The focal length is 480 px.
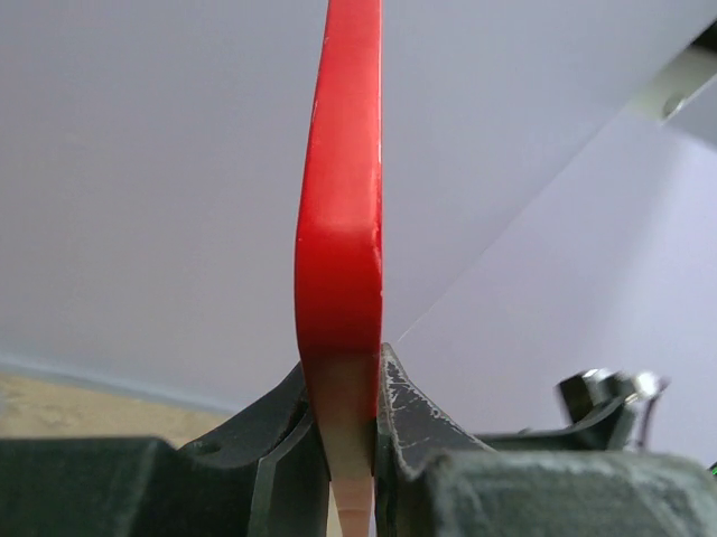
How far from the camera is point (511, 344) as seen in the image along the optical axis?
0.861m

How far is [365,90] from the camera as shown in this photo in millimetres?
81

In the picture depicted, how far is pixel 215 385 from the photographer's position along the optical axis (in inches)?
33.32

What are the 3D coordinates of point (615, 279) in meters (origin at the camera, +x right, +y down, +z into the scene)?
(0.436, 0.018, 0.793)

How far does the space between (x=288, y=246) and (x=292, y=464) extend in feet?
2.250

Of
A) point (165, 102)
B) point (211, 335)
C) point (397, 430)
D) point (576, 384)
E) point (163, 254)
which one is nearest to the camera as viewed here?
point (397, 430)

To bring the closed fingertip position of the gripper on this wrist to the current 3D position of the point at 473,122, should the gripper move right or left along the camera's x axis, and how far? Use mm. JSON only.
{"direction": "right", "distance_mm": 186}

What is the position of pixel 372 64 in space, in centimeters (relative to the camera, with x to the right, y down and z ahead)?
(0.3, -3.6, 8.5)

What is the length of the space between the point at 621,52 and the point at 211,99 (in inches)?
28.51

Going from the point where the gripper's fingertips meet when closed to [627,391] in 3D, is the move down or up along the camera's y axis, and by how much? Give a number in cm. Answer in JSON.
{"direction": "down", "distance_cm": 6.9}

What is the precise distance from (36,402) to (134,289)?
0.579 feet

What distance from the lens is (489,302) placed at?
3.036 feet

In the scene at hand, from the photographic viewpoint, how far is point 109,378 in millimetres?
729

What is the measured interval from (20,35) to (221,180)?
9.61 inches

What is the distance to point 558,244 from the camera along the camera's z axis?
884 mm

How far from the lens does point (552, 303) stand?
84.3 cm

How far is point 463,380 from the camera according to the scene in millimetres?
891

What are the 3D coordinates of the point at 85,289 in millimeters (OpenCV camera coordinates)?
(-351, 27, 632)

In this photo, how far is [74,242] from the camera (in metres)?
0.591

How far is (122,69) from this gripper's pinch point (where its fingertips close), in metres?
0.495

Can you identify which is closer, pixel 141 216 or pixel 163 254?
pixel 141 216

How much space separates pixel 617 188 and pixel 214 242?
0.705 metres

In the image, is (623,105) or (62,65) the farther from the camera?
(623,105)

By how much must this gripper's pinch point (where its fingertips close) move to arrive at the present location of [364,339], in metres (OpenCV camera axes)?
(0.002, -0.016, -0.081)

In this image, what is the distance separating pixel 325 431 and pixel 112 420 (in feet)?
2.252

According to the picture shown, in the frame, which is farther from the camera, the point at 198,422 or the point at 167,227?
the point at 198,422

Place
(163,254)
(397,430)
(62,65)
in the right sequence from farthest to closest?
(163,254), (62,65), (397,430)
